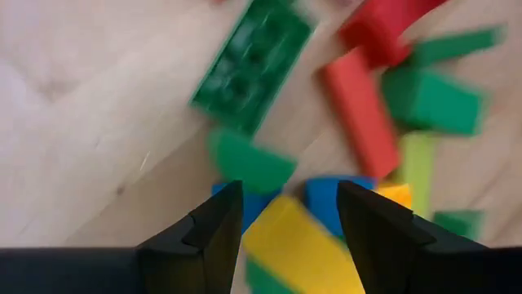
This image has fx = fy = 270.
Operator: If something were placed exactly halfway between the green half-round block at [249, 163] and the yellow long block at [395, 192], would it appear to the right of the green half-round block at [249, 163]?
Robot: yes
Operator: Seen from the camera, in which direction would pushing the green half-round block at [249, 163] sideways never bring it nearer to the yellow long block at [395, 192]: left or right?
Robot: left
